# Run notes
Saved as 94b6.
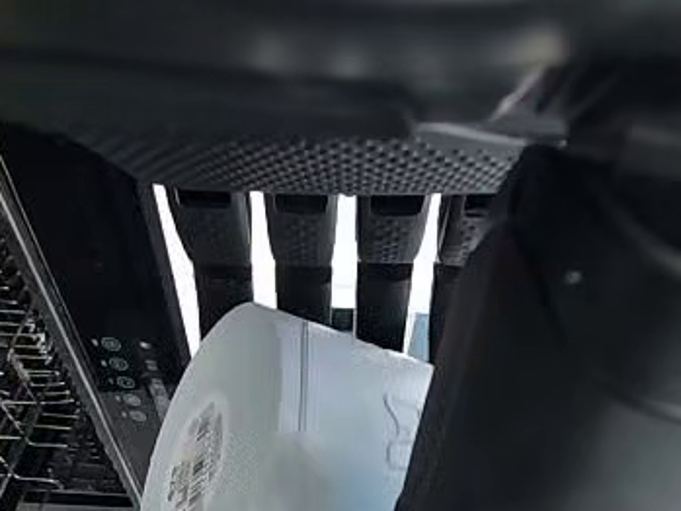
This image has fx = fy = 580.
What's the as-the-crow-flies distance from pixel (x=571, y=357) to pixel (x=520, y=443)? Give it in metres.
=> 0.009 m.
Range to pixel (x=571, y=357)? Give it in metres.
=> 0.046 m.
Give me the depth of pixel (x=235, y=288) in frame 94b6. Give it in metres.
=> 0.151 m.
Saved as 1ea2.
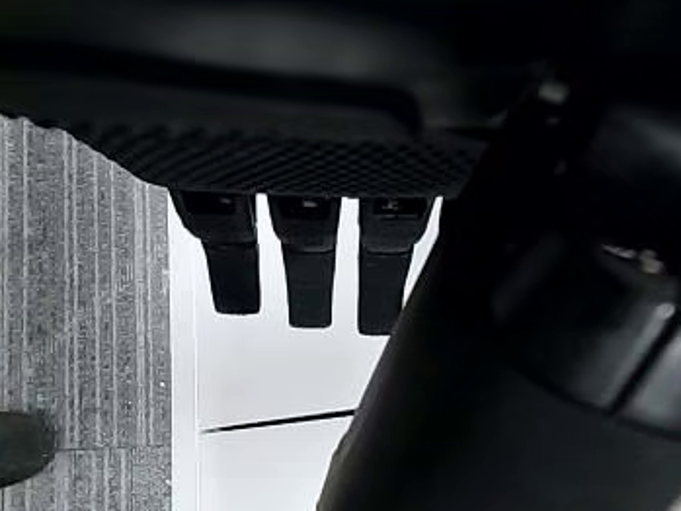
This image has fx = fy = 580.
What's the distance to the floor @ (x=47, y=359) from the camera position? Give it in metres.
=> 0.557 m.
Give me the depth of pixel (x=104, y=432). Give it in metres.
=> 0.561 m.
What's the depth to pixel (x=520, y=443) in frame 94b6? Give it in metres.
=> 0.049 m.
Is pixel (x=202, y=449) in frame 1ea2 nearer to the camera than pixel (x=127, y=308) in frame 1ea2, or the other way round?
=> Pixel (x=202, y=449) in frame 1ea2.
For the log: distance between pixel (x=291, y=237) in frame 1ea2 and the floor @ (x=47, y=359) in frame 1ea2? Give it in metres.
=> 0.508 m.
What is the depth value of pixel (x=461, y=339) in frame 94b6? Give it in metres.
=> 0.056 m.
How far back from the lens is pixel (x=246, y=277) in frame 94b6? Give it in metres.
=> 0.151 m.
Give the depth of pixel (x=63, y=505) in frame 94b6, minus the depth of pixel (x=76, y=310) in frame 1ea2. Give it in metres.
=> 0.126 m.
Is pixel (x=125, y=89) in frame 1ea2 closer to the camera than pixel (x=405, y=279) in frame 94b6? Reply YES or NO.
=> YES.
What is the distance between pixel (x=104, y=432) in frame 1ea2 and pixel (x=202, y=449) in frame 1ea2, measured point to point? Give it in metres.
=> 0.123 m.
